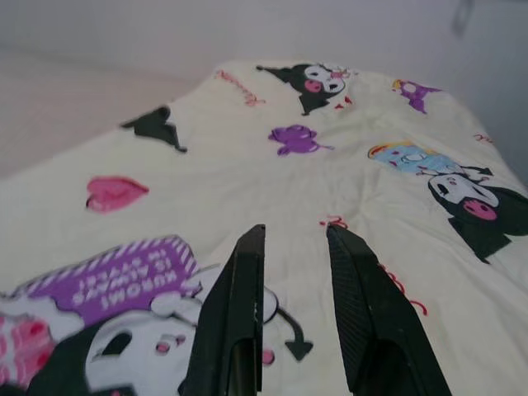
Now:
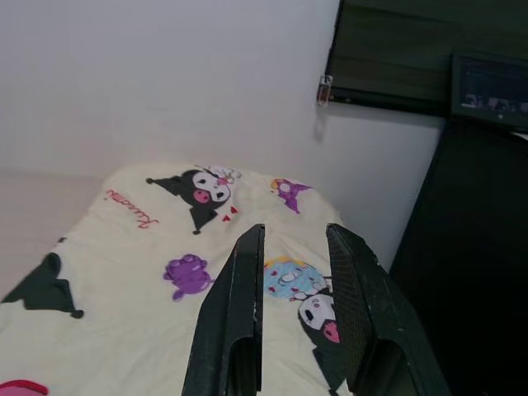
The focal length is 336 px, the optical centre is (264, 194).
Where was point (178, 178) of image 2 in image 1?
[289, 69]
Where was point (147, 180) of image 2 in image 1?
[257, 67]
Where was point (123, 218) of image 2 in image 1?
[231, 94]
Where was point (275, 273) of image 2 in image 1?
[396, 152]
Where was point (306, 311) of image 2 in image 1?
[439, 185]
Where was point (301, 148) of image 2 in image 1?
[434, 44]
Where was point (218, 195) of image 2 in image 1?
[331, 86]
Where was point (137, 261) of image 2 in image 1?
[242, 125]
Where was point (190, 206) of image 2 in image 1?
[300, 93]
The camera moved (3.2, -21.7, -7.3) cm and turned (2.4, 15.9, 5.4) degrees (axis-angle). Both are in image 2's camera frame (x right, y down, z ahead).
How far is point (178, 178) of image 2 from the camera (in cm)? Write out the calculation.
Same point in image 1: (289, 69)
Lens distortion: small
Corrected for the turn = (289, 69) rotated by (-2.4, -15.9, -5.4) degrees = (184, 85)
Disparity in y = 85 - 178 = -93 px
Pixels from centre = 85 - 194 = -109 px
Depth = (focal length · move down - pixels from centre · move ahead) / disparity = (336 · (-21.7) - (-109) · (-7.3)) / (-93) = (-7291.2 - 795.7) / (-93) = -8086.9 / (-93) = 87.0 cm
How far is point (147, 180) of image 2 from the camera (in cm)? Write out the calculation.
Same point in image 1: (257, 67)
Lens distortion: small
Corrected for the turn = (257, 67) rotated by (-2.4, -15.9, -5.4) degrees = (150, 83)
Disparity in y = 83 - 180 = -97 px
Pixels from centre = 83 - 194 = -111 px
Depth = (focal length · move down - pixels from centre · move ahead) / disparity = (336 · (-21.7) - (-111) · (-7.3)) / (-97) = (-7291.2 - 810.3) / (-97) = -8101.5 / (-97) = 83.5 cm
